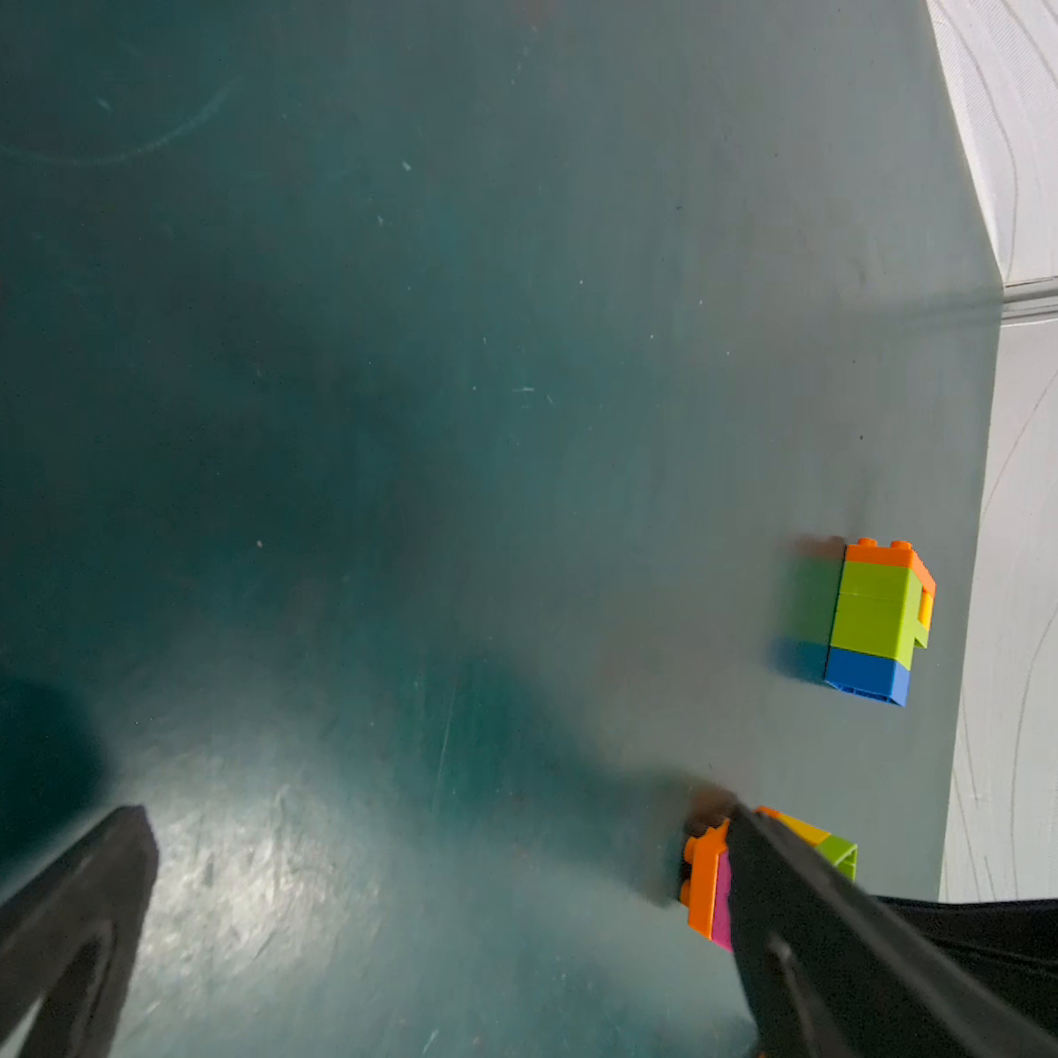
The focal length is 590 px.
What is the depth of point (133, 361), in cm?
9.8
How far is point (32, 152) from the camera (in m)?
0.088
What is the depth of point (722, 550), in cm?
23.9
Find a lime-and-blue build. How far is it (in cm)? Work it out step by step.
Location: (886, 597)
Opposite edges: (869, 697), (895, 542)
Apparent size = √((895 − 869)² + (697 − 542)²) = 157 px
Physical size ≈ 7.9 cm
Depth = focal length × physical size / apparent size = 590 × 7.9 / 157 = 29.7 cm
